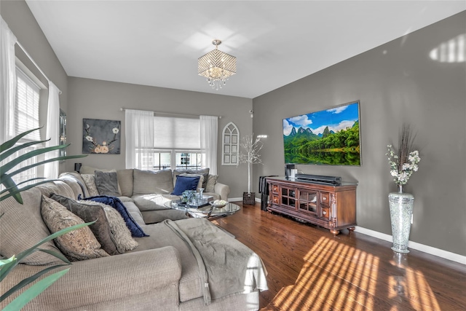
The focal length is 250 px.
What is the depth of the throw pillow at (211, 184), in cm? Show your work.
Endpoints: (213, 174), (208, 192)
Real span ≈ 36.1 cm
Span in pixels = sqrt((213 - 208)^2 + (192 - 174)^2) = 19 px
Distance from the camera = focal length * real span / span in pixels = 250 * 36.1 / 19 = 475.0 cm
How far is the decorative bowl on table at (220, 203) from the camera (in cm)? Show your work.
Endpoints: (210, 203), (228, 203)
Real span ≈ 23.9 cm
Span in pixels = 228 - 210 = 18 px
Distance from the camera = focal length * real span / span in pixels = 250 * 23.9 / 18 = 331.9 cm
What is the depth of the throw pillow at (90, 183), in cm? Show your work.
Endpoints: (87, 173), (92, 196)
Real span ≈ 36.1 cm
Span in pixels = sqrt((92 - 87)^2 + (196 - 173)^2) = 24 px
Distance from the camera = focal length * real span / span in pixels = 250 * 36.1 / 24 = 376.0 cm
